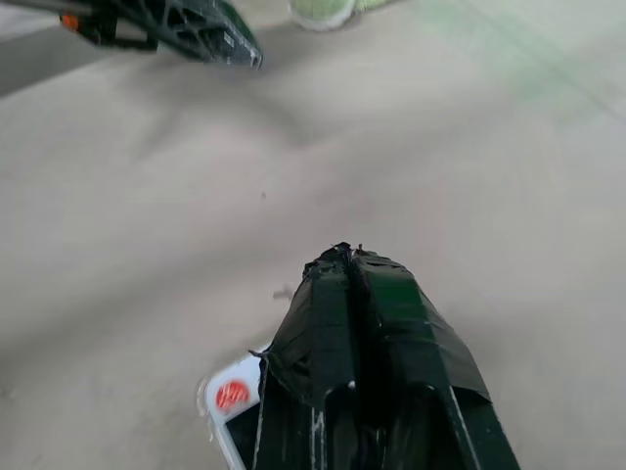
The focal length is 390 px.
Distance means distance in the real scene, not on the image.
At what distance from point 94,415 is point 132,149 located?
129mm

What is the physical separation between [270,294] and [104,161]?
0.382ft

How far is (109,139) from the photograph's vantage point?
207 millimetres

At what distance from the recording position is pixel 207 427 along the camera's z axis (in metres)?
0.138

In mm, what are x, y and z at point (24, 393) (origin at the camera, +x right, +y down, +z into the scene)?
(-105, 59, 141)

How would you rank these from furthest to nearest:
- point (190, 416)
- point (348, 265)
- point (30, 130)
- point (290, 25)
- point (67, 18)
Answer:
point (290, 25) > point (30, 130) > point (67, 18) > point (190, 416) > point (348, 265)

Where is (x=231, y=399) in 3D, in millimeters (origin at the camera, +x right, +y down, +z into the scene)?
(-29, 61, 142)

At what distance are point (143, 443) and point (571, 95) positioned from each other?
0.892 feet

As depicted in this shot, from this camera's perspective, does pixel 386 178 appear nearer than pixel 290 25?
Yes

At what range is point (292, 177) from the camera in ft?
0.636

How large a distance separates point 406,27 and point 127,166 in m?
0.193

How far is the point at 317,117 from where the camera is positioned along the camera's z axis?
0.700 ft

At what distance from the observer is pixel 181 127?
8.26 inches

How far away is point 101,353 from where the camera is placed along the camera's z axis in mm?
150

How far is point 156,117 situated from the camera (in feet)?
0.700

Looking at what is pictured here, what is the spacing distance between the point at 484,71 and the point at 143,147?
0.666ft

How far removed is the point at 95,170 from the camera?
19.6 cm

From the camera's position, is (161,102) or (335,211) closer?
(335,211)

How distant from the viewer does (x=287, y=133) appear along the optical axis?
207mm

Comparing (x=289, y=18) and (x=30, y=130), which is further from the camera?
(x=289, y=18)

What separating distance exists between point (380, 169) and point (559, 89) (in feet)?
0.405

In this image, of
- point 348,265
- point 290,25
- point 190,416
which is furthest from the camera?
point 290,25

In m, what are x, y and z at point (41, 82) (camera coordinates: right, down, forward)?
(-0.160, -0.091, 0.228)
